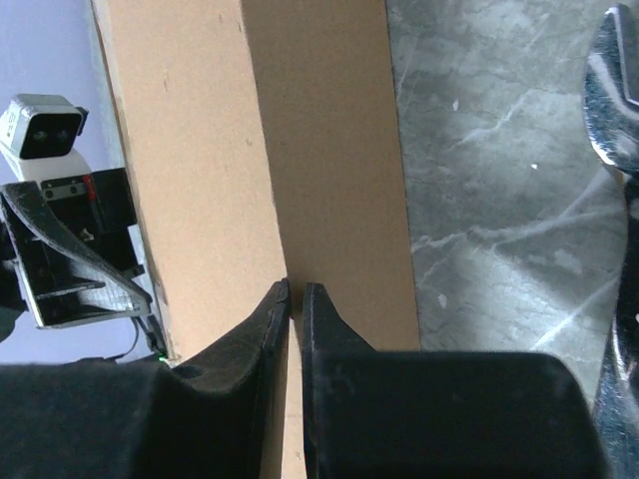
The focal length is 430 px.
What's the depth of the surface at [411, 53] in this frame? 0.158 meters.
Depth-wise, which is further back, the surface at [564, 68] or the surface at [406, 136]? The surface at [406, 136].
distance camera the surface at [282, 313] 0.113 meters.
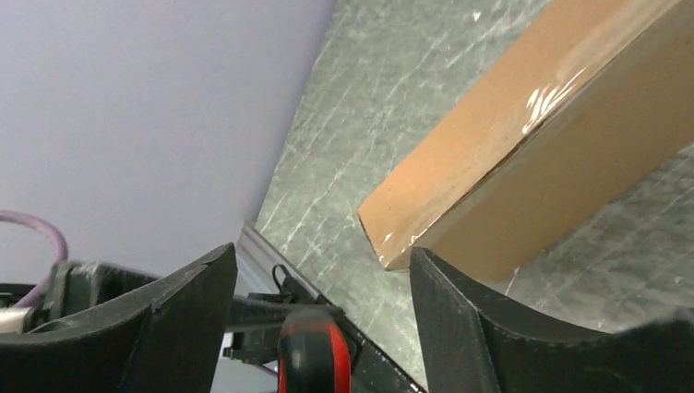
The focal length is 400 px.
What's the depth of the surface at [108, 351] in this frame? 0.065 meters.
Depth-wise, which is further back, the surface at [318, 305] or the surface at [209, 142]? The surface at [209, 142].
distance camera the surface at [379, 94] 0.606 meters.
